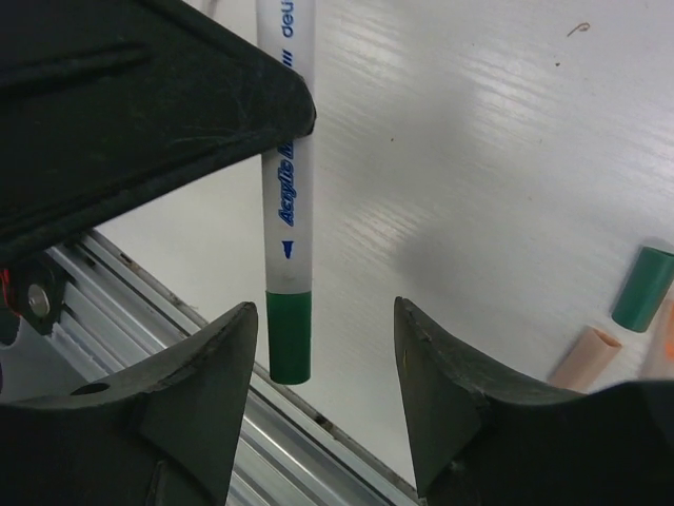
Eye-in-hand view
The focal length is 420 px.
Question: the green cap at (x=289, y=311) how wide
Answer in centimeters.
Answer: 1.2 cm

Question: What's the z-distance of the green cap at (x=289, y=311) from the camera (centimeters)?
Answer: 11.7 cm

